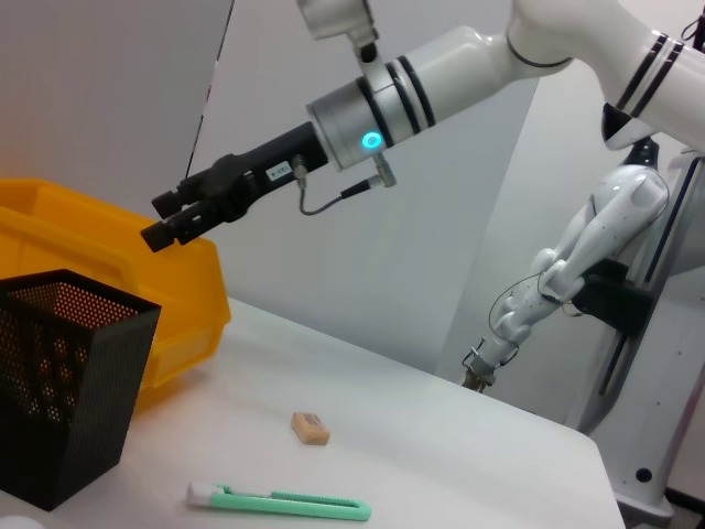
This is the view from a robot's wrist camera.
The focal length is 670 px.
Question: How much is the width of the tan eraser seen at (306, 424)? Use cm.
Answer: About 2.7 centimeters

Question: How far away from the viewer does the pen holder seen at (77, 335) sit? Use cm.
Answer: About 35.2 centimeters

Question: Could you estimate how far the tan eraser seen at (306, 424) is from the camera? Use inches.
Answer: About 21.8 inches

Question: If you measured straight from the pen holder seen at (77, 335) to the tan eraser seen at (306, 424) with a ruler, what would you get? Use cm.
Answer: About 24.6 centimeters

